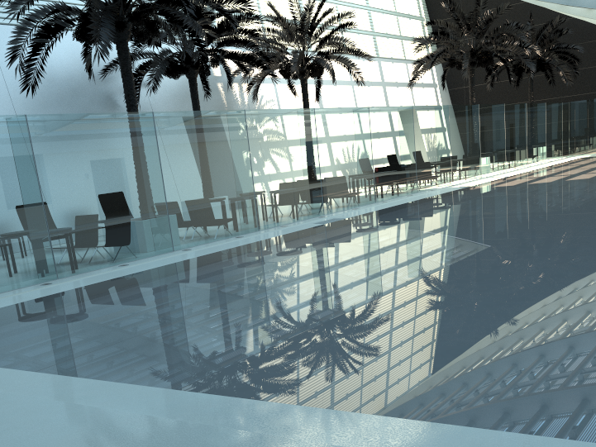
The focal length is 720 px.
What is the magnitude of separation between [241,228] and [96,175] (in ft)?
13.5

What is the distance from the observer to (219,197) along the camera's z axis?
15.7 meters

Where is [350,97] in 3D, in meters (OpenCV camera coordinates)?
(2.31, -5.51, 33.98)

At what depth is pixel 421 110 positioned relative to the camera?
948 inches

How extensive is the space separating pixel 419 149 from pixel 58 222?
14291 millimetres

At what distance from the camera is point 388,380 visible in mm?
4979

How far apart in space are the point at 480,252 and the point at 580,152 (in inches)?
1209

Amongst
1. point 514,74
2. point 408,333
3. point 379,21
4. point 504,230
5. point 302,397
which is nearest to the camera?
point 302,397

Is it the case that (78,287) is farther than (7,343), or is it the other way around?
(78,287)

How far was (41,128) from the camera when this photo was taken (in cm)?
1207

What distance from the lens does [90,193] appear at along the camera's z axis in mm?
12795

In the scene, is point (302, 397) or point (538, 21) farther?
point (538, 21)

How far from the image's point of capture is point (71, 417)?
472cm

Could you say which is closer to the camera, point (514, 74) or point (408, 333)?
point (408, 333)

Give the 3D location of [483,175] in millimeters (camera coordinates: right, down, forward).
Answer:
(7109, -1756, 28657)

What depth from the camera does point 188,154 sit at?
14936mm

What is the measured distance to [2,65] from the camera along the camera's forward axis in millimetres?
19538

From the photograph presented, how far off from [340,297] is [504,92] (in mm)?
35974

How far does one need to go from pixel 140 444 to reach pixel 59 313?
5.39 m

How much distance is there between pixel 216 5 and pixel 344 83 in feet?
62.2

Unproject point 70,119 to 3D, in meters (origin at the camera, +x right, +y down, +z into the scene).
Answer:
(-3.82, -1.71, 12.57)

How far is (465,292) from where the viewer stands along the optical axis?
7.73 meters

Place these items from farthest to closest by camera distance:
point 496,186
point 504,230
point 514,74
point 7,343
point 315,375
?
point 514,74, point 496,186, point 504,230, point 7,343, point 315,375
